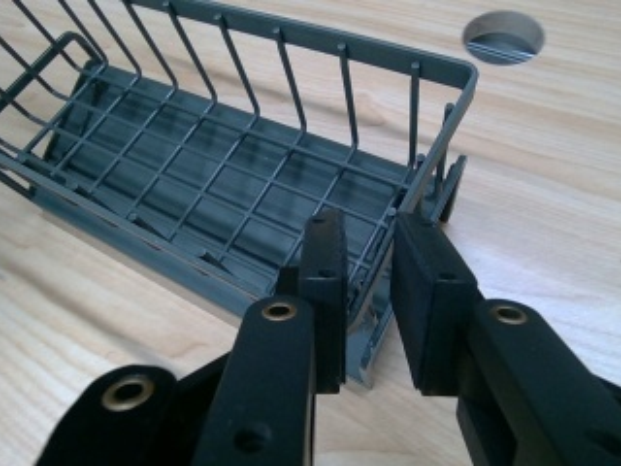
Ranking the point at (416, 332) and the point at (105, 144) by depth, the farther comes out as the point at (105, 144).
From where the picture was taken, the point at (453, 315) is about 7.4 centimetres away.
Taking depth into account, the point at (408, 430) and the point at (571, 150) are 16.8 centimetres apart.
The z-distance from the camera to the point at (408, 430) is 17.8 centimetres.
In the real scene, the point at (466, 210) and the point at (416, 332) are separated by 15.2 centimetres, point to point.
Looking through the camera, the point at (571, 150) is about 22.0 centimetres away.
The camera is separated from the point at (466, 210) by 21.7 centimetres.
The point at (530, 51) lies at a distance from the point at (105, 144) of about 27.0 centimetres.
